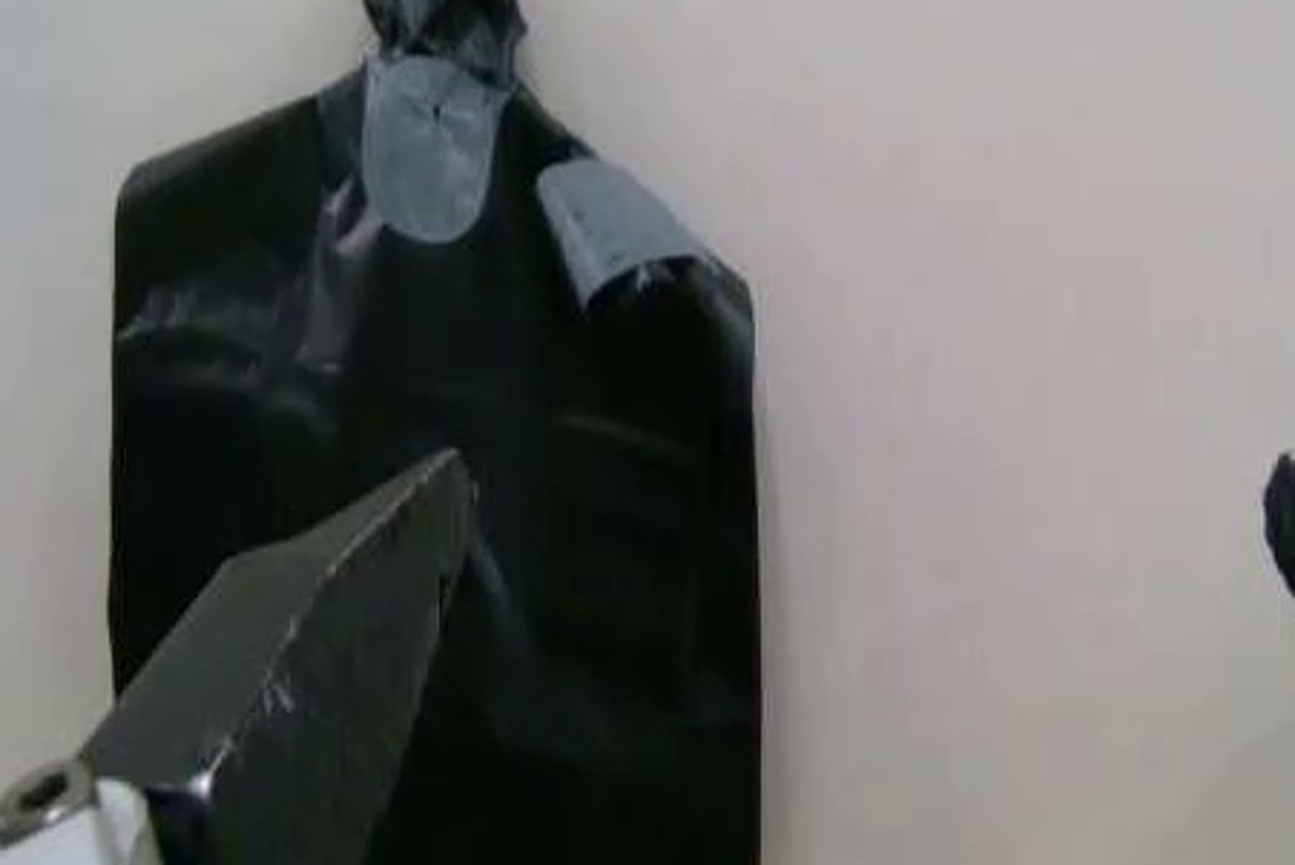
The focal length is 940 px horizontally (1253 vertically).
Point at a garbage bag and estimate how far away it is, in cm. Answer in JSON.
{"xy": [391, 271], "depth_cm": 45.3}
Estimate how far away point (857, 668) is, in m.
0.535
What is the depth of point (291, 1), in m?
0.494
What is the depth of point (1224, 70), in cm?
47.2
